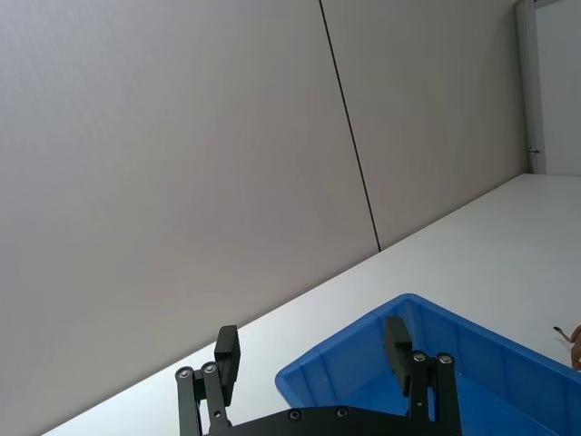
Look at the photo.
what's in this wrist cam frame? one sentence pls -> A black two-finger gripper is over a blue plastic bin on a white table, with a plain light-grey panel wall behind and part of a small brown object at the right edge.
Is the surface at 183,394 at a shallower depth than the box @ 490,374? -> Yes
